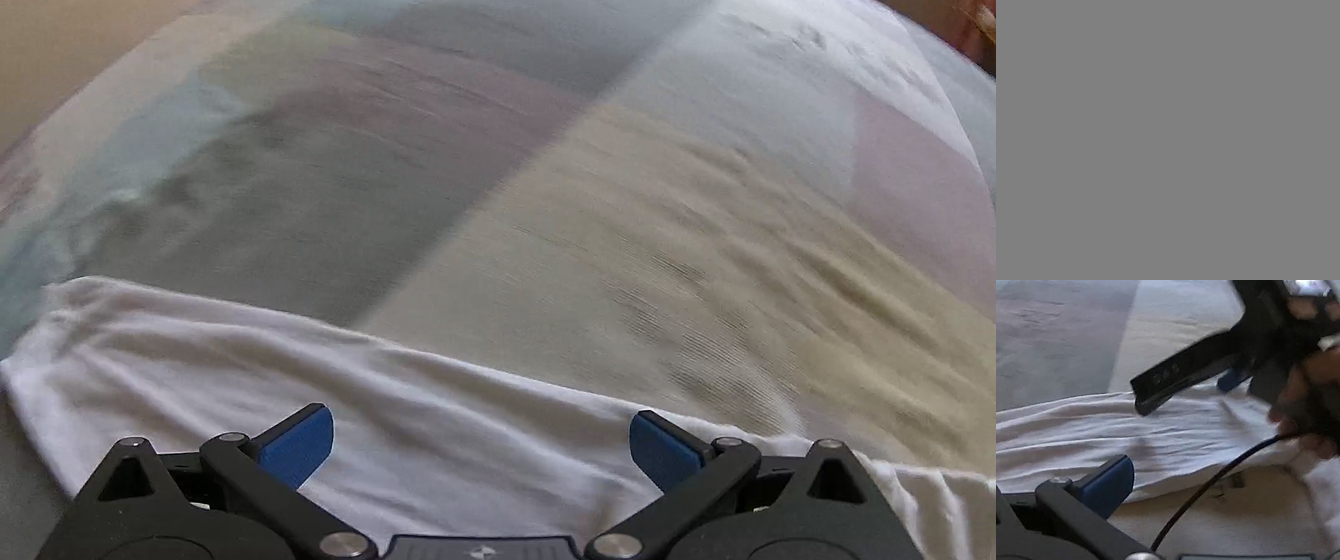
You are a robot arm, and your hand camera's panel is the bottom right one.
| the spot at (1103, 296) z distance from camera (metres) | 0.551 |
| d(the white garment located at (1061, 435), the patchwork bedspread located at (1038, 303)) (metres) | 0.297 |
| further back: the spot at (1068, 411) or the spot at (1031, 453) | spot at (1068, 411) |
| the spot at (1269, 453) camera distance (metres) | 0.312 |
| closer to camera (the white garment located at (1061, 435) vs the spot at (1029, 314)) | white garment located at (1061, 435) |
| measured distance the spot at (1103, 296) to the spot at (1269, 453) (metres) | 0.390 |
